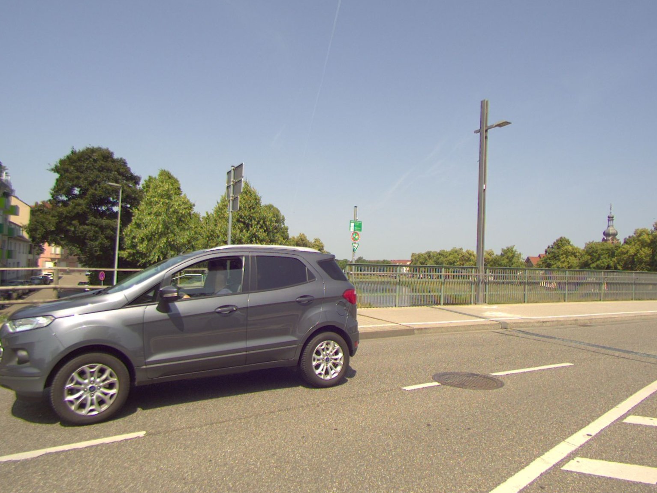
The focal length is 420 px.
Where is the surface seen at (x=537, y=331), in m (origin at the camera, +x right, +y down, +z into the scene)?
(4.74, 1.86, 9.87)

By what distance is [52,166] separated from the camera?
36570 mm

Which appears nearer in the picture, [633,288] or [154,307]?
[154,307]

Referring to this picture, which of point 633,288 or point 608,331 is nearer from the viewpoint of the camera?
point 608,331

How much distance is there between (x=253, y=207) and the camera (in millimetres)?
32538

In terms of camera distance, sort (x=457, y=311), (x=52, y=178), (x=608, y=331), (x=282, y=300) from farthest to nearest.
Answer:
1. (x=52, y=178)
2. (x=457, y=311)
3. (x=608, y=331)
4. (x=282, y=300)

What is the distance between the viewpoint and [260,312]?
4589 millimetres

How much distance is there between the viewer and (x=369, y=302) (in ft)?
17.7

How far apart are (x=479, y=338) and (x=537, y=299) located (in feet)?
31.0

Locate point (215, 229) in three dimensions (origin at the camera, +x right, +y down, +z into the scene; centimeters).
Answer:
(-1024, -147, 3770)

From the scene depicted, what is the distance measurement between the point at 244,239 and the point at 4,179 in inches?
1606

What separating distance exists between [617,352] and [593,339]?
1419 mm

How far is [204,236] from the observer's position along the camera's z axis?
126 feet

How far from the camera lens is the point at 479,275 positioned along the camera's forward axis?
1525cm

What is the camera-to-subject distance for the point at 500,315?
38.0 feet

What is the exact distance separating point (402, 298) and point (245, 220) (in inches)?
843

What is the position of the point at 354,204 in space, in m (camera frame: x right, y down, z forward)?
(0.77, -1.22, 13.04)

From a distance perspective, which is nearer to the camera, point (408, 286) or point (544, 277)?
point (408, 286)

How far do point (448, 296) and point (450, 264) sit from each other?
1029mm

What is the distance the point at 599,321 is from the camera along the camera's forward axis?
12.3 metres

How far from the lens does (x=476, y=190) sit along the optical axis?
1536 centimetres

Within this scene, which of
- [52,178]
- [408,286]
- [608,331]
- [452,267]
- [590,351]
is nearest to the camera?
[590,351]

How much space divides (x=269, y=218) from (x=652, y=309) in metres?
24.2
